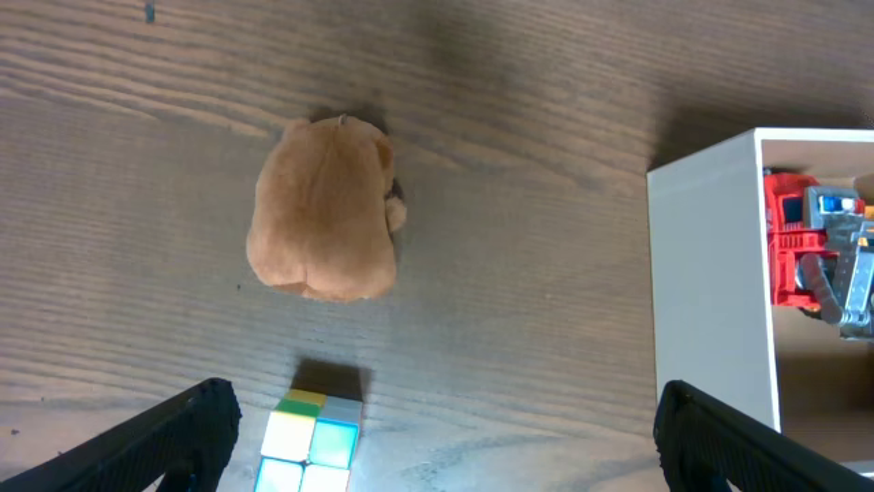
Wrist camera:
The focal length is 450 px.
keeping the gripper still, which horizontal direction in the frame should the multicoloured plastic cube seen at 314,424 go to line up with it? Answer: right
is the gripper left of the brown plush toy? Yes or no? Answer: no
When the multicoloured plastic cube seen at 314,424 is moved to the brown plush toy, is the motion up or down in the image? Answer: up
